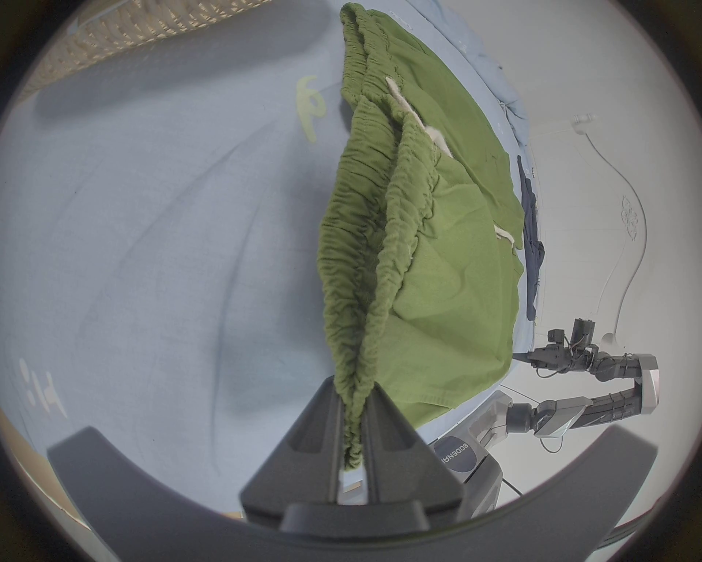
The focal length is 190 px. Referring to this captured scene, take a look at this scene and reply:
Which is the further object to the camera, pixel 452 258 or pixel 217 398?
pixel 452 258

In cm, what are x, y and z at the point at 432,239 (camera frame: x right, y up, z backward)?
(5.0, 2.5, -10.9)

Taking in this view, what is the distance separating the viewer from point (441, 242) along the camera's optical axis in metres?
0.113

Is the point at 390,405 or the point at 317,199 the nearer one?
the point at 390,405

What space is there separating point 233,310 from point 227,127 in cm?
9.2

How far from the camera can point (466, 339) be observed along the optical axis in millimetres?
153

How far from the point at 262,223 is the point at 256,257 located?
0.016 m

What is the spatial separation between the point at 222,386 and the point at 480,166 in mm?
319

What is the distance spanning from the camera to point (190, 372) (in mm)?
67

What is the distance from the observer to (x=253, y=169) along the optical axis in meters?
0.078

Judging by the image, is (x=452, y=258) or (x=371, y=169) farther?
(x=452, y=258)

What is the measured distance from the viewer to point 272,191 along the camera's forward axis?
0.278 feet

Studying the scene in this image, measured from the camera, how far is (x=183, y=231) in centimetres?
6.4

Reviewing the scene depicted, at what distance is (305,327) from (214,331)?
0.046 meters

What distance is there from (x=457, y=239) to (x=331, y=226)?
9.0 centimetres

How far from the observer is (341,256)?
0.087 meters

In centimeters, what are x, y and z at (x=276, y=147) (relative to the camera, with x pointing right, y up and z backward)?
(-3.9, 7.0, -8.3)

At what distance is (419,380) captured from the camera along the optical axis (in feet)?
0.416

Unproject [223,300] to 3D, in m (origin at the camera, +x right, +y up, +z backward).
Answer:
(-0.058, -0.009, -0.076)

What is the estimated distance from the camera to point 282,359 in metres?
0.092

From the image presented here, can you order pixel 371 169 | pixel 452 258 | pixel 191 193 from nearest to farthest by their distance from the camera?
pixel 191 193
pixel 371 169
pixel 452 258

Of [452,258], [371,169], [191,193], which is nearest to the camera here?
[191,193]

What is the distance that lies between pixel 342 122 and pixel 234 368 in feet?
0.518
